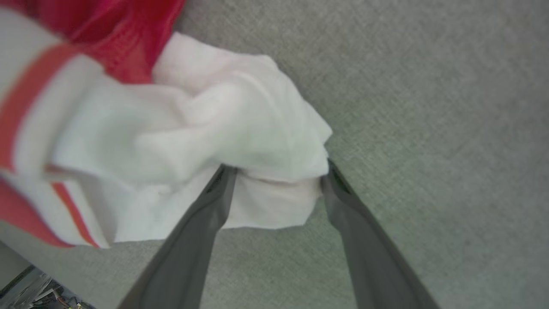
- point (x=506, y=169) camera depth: 8.8 centimeters
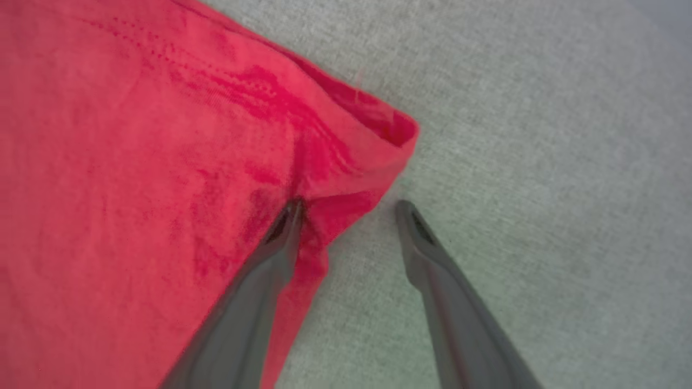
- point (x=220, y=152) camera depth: 9.7 centimeters
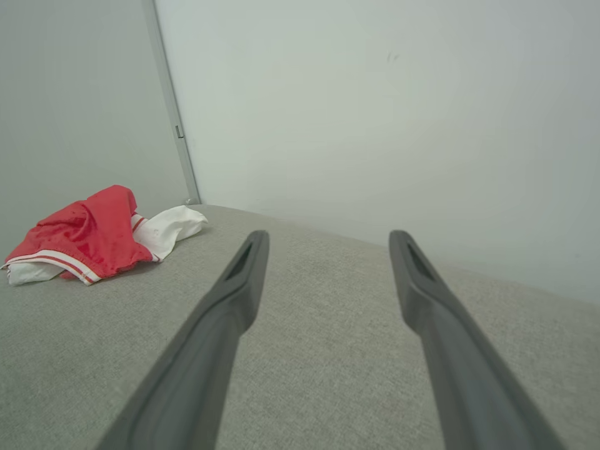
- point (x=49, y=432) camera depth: 21.1 centimeters
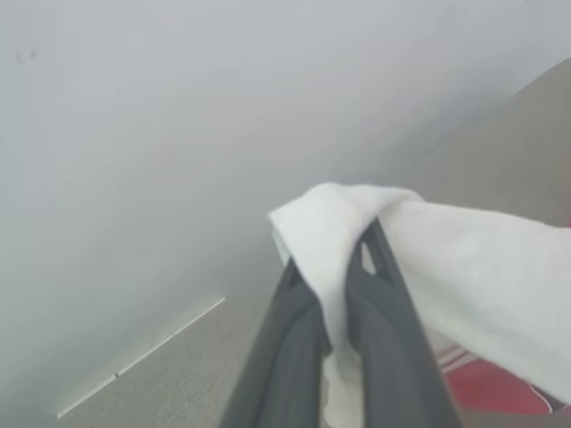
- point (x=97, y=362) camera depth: 68.8 centimeters
